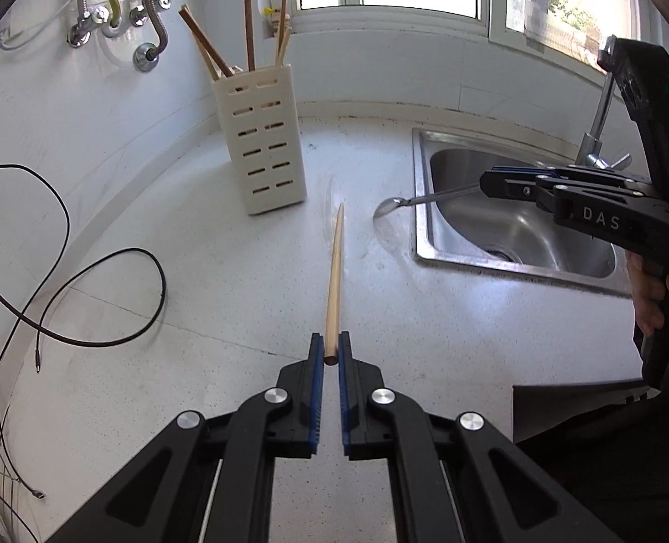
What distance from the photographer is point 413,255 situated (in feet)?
0.900

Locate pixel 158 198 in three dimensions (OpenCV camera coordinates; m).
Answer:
(-0.297, -0.124, 0.396)

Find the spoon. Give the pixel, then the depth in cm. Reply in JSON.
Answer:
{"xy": [391, 206], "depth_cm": 33.0}

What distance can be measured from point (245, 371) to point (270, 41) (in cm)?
66.8

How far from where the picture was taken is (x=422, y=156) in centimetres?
42.3

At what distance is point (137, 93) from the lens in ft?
1.130

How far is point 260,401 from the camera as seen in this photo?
69 millimetres

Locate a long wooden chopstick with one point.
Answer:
[334, 279]

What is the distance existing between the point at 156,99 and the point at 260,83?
376 mm

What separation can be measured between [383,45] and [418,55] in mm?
78

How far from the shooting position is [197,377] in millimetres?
198

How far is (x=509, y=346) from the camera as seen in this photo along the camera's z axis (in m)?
0.200

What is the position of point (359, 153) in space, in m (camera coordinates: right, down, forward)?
(0.041, -0.196, 0.436)

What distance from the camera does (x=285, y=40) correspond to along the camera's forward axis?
220 millimetres

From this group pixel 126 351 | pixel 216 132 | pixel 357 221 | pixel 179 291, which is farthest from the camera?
pixel 216 132

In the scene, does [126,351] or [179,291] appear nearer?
[126,351]

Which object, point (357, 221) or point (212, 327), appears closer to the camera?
point (212, 327)

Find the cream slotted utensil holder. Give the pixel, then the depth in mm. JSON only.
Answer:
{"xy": [263, 138], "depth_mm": 262}

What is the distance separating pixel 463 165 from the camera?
0.497m

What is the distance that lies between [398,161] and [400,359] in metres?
0.322
